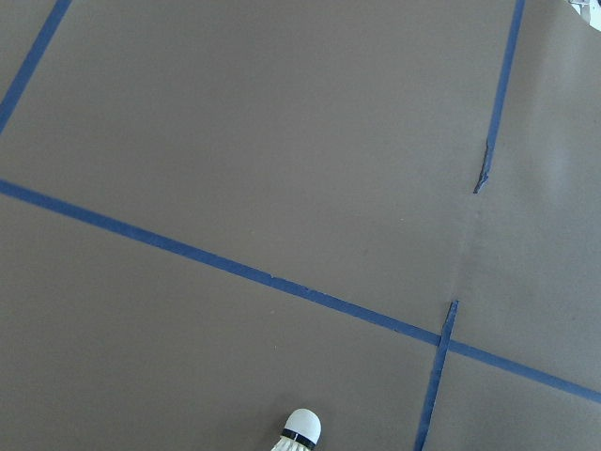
The camera's distance to point [304, 50] is greater than its distance to point [84, 409] by 10 cm.
Comparing point [54, 114] with point [308, 184], the object at greater depth is point [308, 184].
Point [249, 252] lies at a distance from point [308, 184] of about 8 cm.
Measured point to point, point [84, 409] and point [217, 147] are 20 cm apart.
The distance between the lens and point [217, 147] is 34 cm.
The depth at point [252, 282] is 34 cm.
